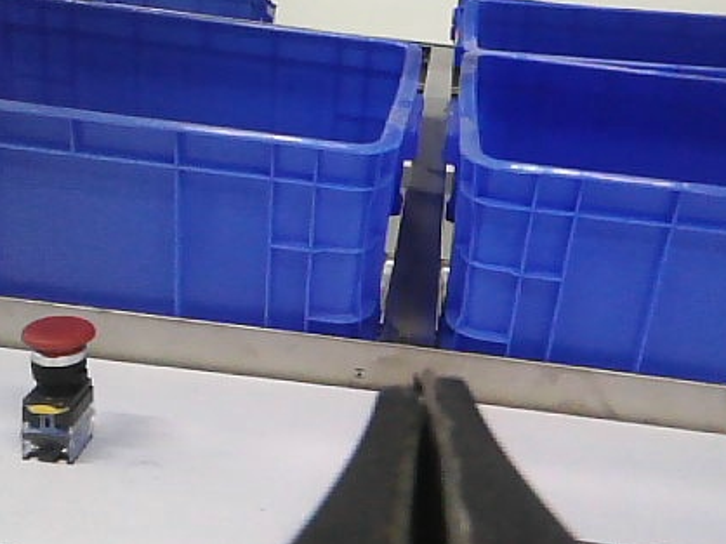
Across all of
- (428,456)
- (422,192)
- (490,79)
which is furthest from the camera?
(422,192)

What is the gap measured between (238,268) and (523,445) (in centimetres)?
22.7

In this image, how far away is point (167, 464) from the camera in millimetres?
512

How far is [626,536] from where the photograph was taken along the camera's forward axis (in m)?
0.48

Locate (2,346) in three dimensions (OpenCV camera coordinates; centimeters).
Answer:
(-25.7, 5.2, 63.7)

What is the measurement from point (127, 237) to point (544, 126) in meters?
0.43

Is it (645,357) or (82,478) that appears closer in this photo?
(82,478)

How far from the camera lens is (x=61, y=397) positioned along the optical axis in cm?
49.5

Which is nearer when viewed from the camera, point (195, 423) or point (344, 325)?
point (195, 423)

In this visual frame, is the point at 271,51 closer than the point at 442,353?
No

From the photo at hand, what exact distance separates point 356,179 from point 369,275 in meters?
0.08

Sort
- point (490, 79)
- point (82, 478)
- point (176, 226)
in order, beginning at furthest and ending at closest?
point (490, 79) > point (176, 226) > point (82, 478)

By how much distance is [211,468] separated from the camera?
0.51 meters

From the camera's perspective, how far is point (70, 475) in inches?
19.48

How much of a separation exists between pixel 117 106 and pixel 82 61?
0.05 meters

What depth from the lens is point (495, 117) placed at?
832 mm

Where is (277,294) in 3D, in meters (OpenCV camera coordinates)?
(-0.060, 0.016, 0.610)

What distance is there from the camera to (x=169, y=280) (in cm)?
61.5

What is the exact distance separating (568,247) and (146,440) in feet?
0.96

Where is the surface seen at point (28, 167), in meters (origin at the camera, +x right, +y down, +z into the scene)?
(-0.223, -0.070, 0.585)

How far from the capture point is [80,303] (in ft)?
2.08

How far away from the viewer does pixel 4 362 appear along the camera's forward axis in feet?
2.01

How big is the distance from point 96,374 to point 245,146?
0.19 meters
